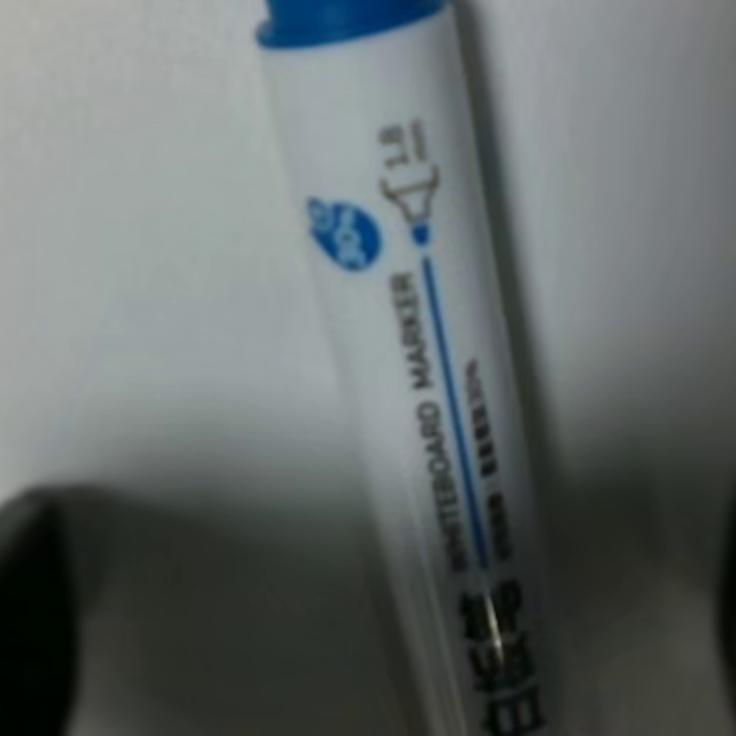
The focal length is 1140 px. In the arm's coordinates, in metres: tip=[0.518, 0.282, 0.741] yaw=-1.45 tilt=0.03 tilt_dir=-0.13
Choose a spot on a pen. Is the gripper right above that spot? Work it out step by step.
Pen: pixel (429, 344)
Spot straight below the gripper: (384, 569)
Gap right in the image ≈ 0.003 m
Gap up in the image ≈ 0.036 m
Image right, in the arm's axes = (cos(yaw), sin(yaw)) = (cos(-1.45), sin(-1.45)) = (0.121, -0.993)
Image up, in the arm's axes = (-sin(yaw), cos(yaw)) = (0.993, 0.121)
Move = gap right × image right + gap up × image up = 0.003 × (0.121, -0.993) + 0.036 × (0.993, 0.121) = (0.036, 0.001) m
Goal = tip + move = (0.518, 0.282) + (0.036, 0.001) = (0.554, 0.283) m
Length of the move = √(0.036² + 0.001²) = 0.036 m
Lined up (within 0.02 m)? 0.036 ≥ 0.02, so no
